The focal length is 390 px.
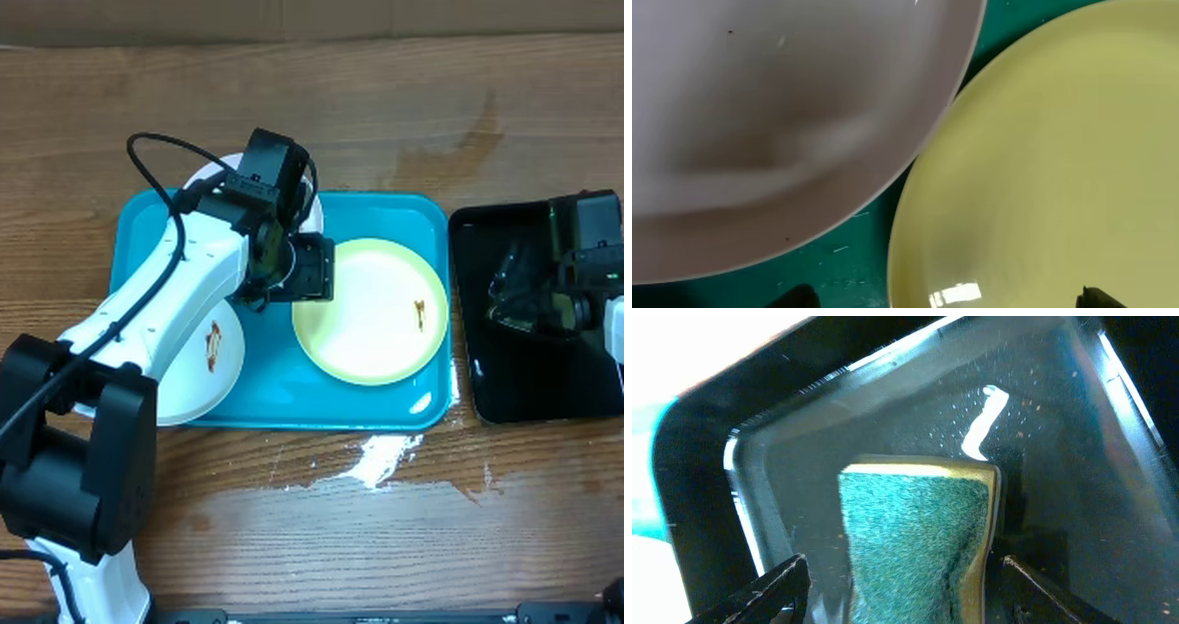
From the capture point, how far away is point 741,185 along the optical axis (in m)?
0.131

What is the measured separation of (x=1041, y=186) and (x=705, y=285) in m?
0.127

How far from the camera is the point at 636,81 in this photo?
0.123 meters

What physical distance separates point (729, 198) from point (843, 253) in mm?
43

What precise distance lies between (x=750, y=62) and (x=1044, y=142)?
10.5 cm

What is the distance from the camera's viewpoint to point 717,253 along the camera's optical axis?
122mm

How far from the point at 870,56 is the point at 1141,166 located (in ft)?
0.390

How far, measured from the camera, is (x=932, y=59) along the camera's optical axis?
0.119m

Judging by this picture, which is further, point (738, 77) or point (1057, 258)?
point (1057, 258)

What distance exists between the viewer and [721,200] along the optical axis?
131 millimetres

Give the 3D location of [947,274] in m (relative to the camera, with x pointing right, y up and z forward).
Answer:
(0.017, -0.048, 0.150)

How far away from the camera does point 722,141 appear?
129mm

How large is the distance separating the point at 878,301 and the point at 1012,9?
0.120 m

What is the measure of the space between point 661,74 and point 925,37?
0.079 meters

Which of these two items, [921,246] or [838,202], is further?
[921,246]

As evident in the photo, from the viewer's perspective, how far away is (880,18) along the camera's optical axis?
0.394 feet

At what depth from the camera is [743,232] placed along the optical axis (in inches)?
4.92

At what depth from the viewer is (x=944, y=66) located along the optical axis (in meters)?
0.117

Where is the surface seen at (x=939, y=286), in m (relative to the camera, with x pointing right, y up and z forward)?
(0.014, -0.052, 0.150)

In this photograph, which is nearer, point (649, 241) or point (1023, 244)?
point (649, 241)

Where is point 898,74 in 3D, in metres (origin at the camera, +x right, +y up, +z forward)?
(-0.002, 0.025, 0.123)
